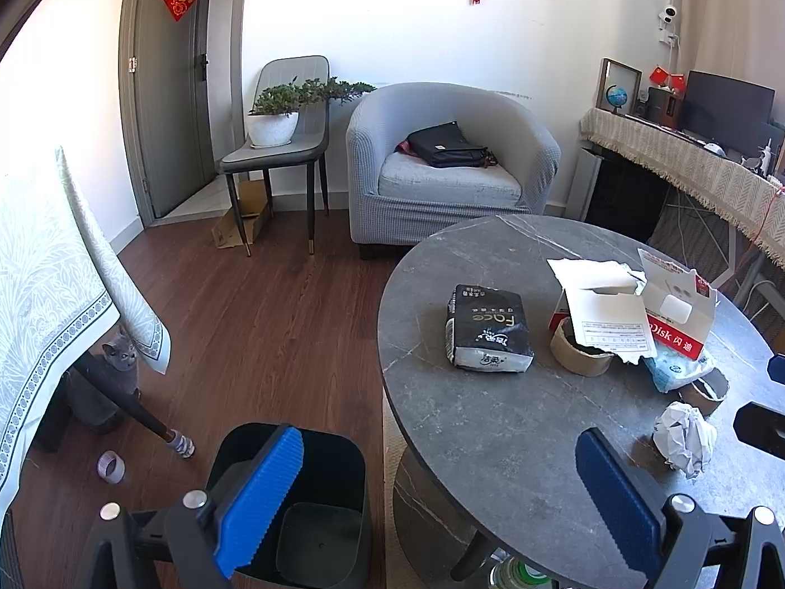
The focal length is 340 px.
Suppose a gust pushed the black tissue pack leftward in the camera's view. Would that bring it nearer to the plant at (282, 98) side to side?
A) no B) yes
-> B) yes
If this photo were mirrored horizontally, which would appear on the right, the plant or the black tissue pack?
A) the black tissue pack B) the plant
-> B) the plant
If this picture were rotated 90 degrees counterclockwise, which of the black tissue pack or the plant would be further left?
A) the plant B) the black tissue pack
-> A) the plant
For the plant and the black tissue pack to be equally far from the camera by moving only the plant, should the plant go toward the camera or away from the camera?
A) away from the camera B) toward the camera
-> B) toward the camera
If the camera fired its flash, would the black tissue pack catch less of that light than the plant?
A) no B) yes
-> A) no
